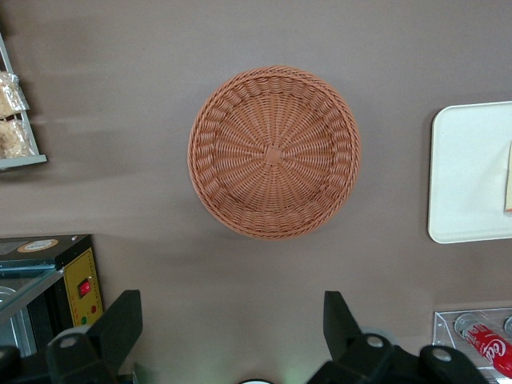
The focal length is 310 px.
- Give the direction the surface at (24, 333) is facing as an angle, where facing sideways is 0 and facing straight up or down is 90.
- 73 degrees
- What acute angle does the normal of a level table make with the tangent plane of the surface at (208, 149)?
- 36 degrees
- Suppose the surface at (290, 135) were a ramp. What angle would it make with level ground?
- 1 degree
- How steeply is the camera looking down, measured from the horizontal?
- 78 degrees
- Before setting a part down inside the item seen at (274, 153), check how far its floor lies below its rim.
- 5 cm
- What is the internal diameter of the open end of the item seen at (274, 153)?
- 27 cm
